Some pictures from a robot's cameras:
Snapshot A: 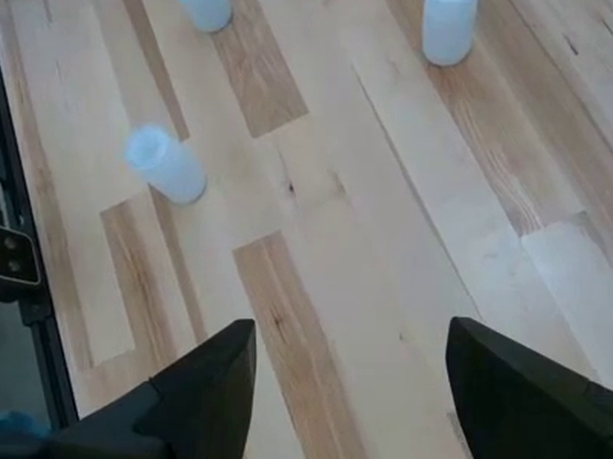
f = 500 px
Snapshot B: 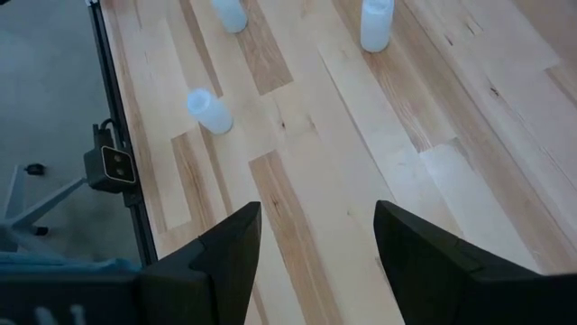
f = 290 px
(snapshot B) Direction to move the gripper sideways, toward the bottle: right.
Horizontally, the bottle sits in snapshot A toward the left.
